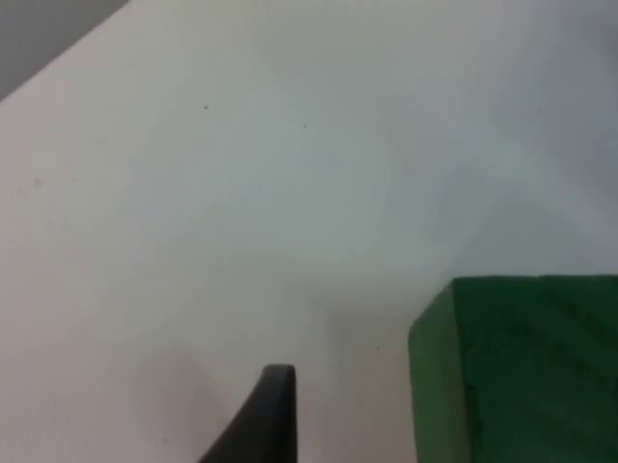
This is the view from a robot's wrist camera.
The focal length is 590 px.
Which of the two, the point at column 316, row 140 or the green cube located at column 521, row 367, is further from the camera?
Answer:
point at column 316, row 140
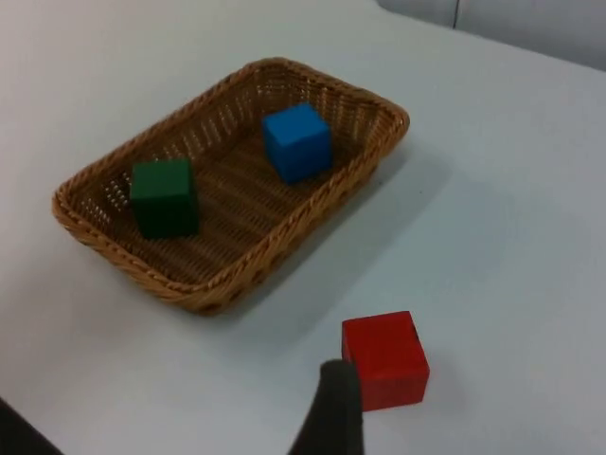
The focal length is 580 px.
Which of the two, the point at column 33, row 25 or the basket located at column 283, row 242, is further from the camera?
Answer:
point at column 33, row 25
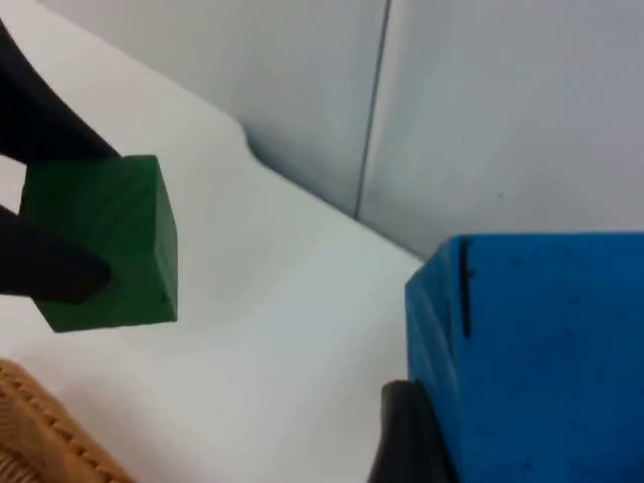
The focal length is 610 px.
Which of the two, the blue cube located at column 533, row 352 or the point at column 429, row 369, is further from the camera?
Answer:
point at column 429, row 369
